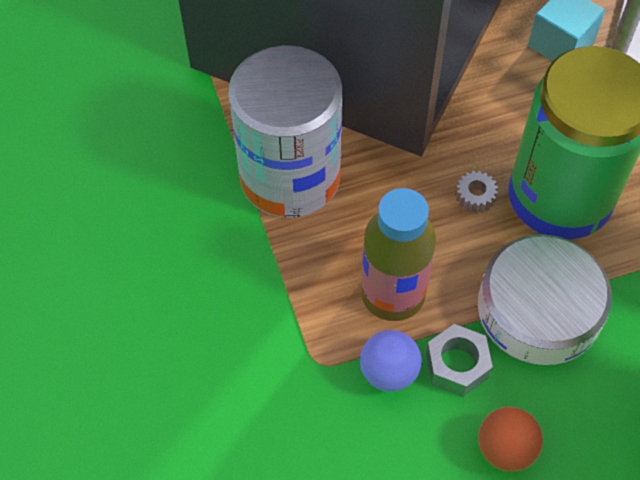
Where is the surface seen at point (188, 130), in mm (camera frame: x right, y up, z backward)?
(-100, 84, -791)

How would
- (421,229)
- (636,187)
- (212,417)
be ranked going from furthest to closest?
(636,187), (212,417), (421,229)

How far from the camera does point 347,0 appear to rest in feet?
2.192

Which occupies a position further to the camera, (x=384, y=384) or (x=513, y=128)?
(x=513, y=128)

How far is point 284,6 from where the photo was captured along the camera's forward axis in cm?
70.2

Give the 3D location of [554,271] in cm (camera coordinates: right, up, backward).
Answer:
(15.6, -2.1, -68.8)

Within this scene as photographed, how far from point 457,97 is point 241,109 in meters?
0.212

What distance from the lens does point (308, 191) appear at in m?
0.719

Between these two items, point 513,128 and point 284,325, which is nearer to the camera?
point 284,325

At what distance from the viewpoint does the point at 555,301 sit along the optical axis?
2.222 feet

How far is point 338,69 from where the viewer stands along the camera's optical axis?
73.3 cm

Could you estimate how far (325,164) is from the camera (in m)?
0.704

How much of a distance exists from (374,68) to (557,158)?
14.2cm

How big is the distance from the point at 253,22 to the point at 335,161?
4.57 inches

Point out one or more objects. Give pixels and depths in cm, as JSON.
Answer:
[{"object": "cube", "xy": [565, 26], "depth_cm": 78.7}, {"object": "jar", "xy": [578, 143], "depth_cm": 64.3}]

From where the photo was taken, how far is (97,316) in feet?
2.343

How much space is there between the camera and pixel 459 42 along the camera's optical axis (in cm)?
80.9

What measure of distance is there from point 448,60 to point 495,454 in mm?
317
